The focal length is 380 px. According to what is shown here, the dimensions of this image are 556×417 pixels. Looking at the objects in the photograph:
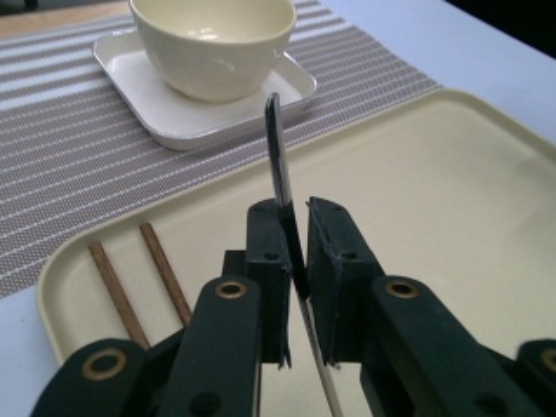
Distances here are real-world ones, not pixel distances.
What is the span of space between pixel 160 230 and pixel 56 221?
0.199ft

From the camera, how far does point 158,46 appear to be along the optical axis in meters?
0.25

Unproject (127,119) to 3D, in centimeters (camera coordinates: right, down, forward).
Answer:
(-11.3, -6.7, 27.6)

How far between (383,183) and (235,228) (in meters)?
0.12

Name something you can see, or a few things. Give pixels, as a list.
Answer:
- cream bowl (212,39)

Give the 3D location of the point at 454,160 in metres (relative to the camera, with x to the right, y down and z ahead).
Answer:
(0.140, -0.038, 0.307)

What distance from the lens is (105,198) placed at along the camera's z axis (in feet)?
0.75

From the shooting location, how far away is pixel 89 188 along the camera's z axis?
0.756 feet

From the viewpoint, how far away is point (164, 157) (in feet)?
0.85

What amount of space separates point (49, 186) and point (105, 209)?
4.0 cm

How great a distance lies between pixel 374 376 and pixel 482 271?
0.20m

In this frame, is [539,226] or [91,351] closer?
[91,351]

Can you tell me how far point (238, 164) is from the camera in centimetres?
26.6

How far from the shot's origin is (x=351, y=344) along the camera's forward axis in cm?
8.2

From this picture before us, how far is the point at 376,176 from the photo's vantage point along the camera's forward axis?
0.28m

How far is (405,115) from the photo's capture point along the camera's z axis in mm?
333

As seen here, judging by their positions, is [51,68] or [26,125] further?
[51,68]
